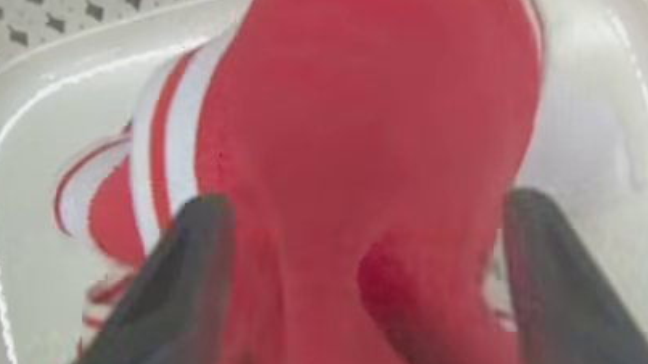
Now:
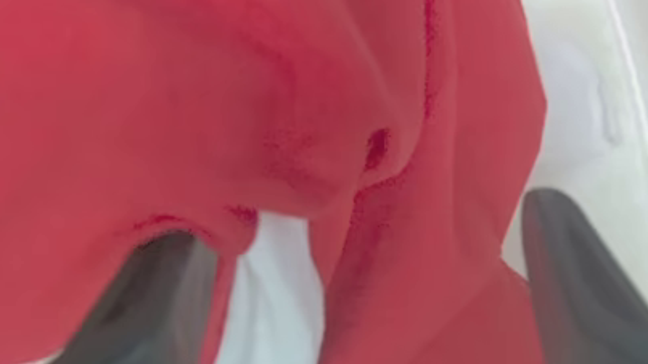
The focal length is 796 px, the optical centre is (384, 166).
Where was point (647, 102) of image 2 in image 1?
out of view
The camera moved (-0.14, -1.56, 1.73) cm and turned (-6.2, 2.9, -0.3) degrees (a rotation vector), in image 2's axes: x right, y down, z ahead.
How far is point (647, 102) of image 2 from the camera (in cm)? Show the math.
Match in image 1: out of view, so can't triangulate
Estimated depth ≈ 28.8 cm
